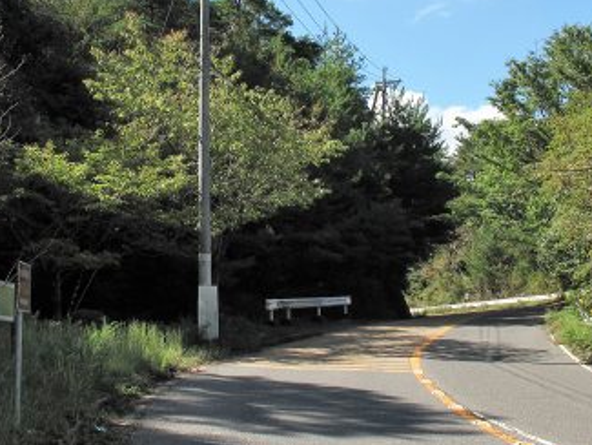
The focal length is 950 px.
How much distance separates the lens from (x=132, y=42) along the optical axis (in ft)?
92.6

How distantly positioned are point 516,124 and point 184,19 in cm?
1698

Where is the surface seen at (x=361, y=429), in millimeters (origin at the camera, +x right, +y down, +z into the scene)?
(749, 2338, 11159)

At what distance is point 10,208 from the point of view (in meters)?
20.6

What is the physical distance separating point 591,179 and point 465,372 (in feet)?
14.0

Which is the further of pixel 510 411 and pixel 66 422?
pixel 510 411

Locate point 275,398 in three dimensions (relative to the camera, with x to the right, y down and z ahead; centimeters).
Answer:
(-28, 242, 1355)

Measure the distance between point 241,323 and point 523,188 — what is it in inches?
789

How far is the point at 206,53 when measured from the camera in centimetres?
2200

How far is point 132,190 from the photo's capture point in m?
21.3

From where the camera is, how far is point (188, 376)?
16.5m

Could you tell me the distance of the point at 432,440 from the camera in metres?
10.4

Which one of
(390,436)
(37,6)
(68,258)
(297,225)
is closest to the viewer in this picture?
(390,436)

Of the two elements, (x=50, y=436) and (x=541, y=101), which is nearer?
(x=50, y=436)

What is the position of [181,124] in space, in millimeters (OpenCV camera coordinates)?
(-2985, -2544, 24585)

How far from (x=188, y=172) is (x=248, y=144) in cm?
187

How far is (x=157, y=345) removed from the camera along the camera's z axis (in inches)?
688

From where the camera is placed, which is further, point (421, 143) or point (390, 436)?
point (421, 143)

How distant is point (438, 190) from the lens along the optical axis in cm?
4860

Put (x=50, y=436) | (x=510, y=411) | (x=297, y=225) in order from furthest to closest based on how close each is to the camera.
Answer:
(x=297, y=225)
(x=510, y=411)
(x=50, y=436)

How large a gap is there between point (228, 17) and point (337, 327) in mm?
22238

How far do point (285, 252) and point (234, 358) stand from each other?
14.4m

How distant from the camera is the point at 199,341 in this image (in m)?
21.3
